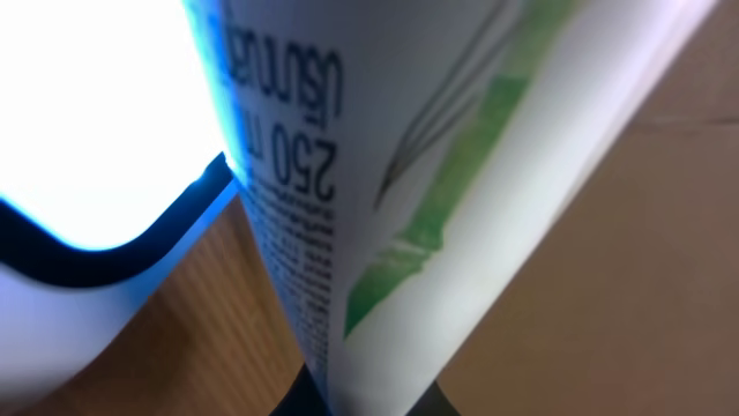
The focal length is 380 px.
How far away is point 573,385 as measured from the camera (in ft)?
0.927

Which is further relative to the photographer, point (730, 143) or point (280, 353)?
point (280, 353)

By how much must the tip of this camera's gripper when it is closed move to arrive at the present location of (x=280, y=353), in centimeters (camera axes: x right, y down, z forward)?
(-6.3, 7.3, 17.9)

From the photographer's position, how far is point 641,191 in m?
0.186

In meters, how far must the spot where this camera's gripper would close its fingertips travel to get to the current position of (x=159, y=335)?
0.110

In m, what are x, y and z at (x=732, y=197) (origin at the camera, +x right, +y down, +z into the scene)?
(0.178, -0.005, 0.180)

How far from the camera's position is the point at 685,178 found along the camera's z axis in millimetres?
179

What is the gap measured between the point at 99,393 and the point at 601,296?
25.9 cm

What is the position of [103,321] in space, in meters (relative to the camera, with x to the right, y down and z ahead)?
(-0.044, 0.019, 0.062)

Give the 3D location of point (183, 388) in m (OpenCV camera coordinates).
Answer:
(-0.085, 0.085, 0.173)

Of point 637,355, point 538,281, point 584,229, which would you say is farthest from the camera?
point 637,355

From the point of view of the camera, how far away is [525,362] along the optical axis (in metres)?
0.276

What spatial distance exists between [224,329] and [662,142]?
0.238m

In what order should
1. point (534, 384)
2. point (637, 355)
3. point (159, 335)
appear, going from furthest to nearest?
point (534, 384) > point (637, 355) > point (159, 335)

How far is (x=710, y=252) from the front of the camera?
0.654 ft

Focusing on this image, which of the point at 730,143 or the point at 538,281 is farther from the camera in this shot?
the point at 538,281

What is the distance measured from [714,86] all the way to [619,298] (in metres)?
0.130

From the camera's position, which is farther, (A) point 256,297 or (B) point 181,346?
(A) point 256,297

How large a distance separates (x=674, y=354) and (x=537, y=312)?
0.096 m

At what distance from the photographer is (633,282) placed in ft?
0.720

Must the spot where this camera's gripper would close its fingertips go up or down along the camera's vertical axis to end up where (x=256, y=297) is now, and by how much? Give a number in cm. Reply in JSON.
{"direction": "down", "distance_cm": 2.4}

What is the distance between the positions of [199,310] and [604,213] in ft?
0.703

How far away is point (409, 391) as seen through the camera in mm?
61

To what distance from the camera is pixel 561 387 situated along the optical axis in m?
0.287

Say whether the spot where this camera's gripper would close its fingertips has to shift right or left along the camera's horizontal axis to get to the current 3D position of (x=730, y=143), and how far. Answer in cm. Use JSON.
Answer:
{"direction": "right", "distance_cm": 16.4}

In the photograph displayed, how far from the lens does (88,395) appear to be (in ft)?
0.415
